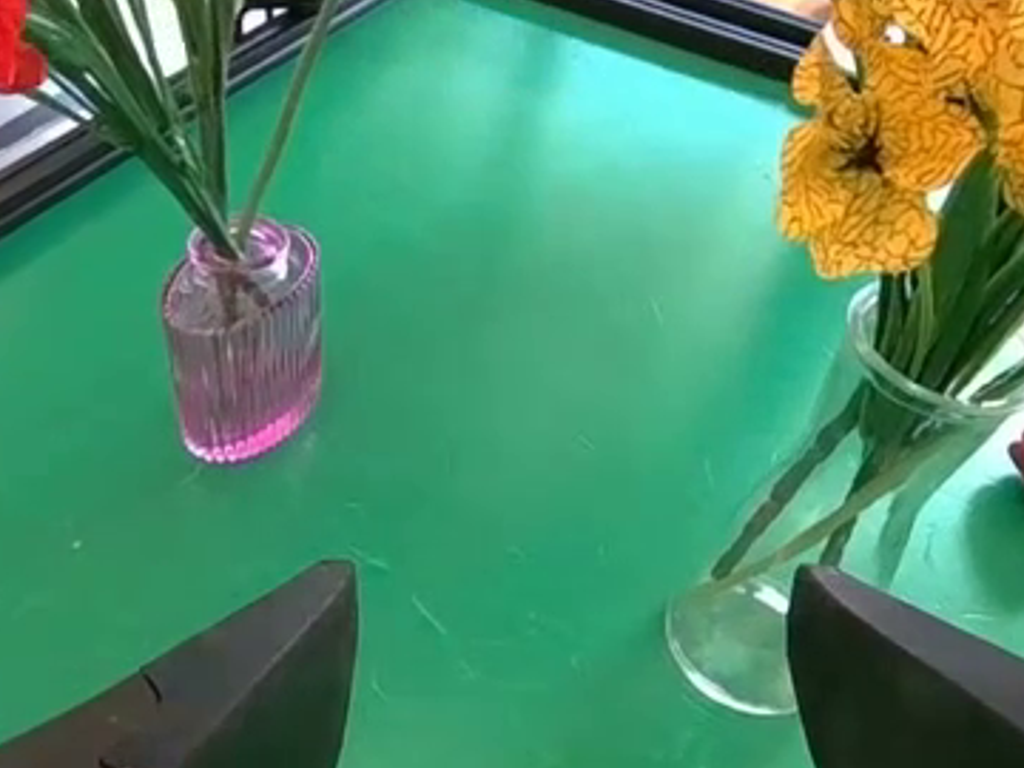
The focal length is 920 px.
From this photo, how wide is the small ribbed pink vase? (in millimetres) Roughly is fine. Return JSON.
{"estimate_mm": 56}
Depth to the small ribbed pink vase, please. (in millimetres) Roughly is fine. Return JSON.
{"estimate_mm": 315}
